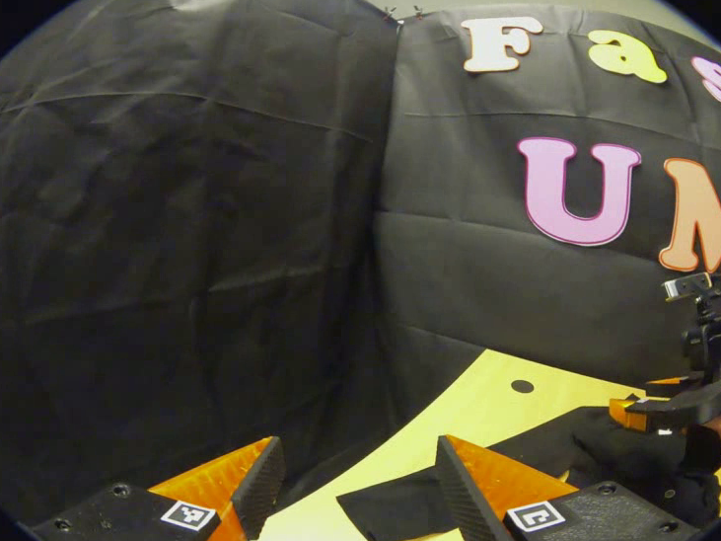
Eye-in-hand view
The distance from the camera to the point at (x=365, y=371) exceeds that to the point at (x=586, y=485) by 65.8 cm.
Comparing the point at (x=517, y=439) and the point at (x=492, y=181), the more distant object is the point at (x=492, y=181).
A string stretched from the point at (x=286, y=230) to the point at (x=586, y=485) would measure 73.2 cm.
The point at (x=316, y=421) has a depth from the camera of 72.8 cm.
